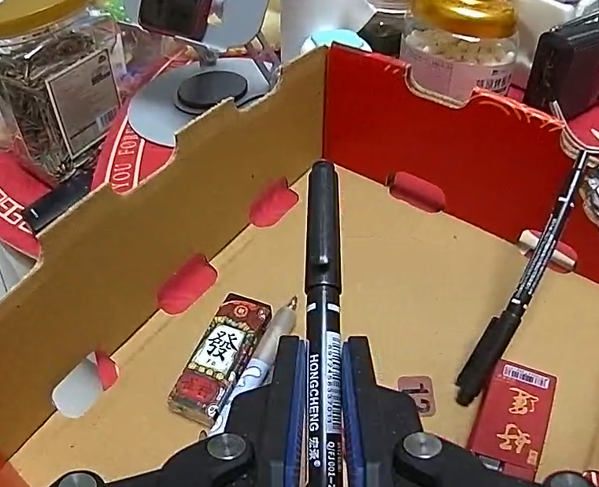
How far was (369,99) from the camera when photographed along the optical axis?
0.282 meters

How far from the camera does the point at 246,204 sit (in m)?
0.283

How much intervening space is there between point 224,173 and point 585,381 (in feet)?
0.726

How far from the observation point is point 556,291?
254mm

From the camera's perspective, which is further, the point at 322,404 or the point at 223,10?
the point at 223,10

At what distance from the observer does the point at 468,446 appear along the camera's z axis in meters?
0.188

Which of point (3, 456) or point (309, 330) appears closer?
point (309, 330)

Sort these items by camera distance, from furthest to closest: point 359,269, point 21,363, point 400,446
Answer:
point 359,269 > point 21,363 > point 400,446

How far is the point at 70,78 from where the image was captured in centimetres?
38.2

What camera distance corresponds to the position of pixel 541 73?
337mm

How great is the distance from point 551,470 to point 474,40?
1.001 ft

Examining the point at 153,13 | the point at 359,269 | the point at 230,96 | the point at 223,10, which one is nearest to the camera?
the point at 359,269

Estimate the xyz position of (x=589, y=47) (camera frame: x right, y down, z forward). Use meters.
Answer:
(0.240, -0.163, 0.326)

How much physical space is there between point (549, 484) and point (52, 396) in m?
0.213

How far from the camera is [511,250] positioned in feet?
0.909

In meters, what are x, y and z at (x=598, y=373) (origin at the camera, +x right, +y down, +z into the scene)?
(0.158, 0.071, 0.216)

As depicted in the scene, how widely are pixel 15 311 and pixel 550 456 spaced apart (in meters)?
0.242

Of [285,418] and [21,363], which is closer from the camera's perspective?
[285,418]

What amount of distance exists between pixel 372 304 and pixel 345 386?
0.504ft

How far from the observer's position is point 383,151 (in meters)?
0.299

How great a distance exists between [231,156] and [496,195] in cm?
15.4

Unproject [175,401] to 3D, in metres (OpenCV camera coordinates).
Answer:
(-0.056, 0.071, 0.205)

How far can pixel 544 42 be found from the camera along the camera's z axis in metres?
0.323
